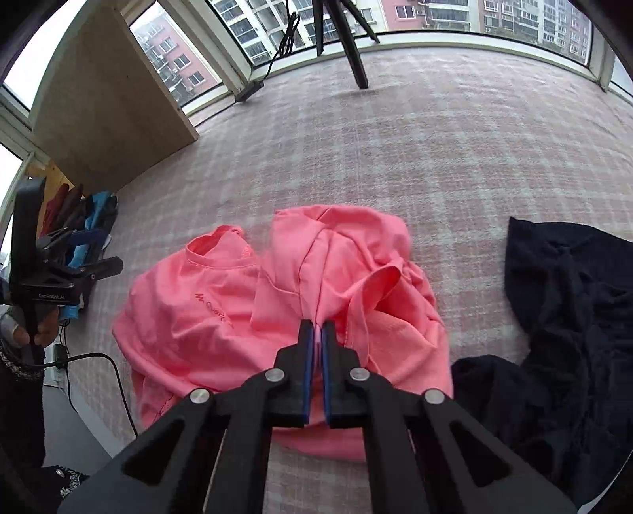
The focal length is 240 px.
- Taking the spot at pixel (x=503, y=280) as the closer one, how much farther is the spot at pixel (x=411, y=136)?
- 71 mm.
- Need to know if the spot at pixel (x=258, y=381) is further from the camera than the spot at pixel (x=404, y=172). Return a boolean.
- False
- Of the spot at pixel (x=232, y=123) and the spot at pixel (x=484, y=257), which lies nearer to the camera?
- The spot at pixel (x=484, y=257).
- Where along the depth axis is the spot at pixel (x=259, y=314), counting from the camera?
- 150 mm.
- Please determine how far apart the spot at pixel (x=411, y=136) and the spot at pixel (x=404, y=172) are.
- 54 mm.
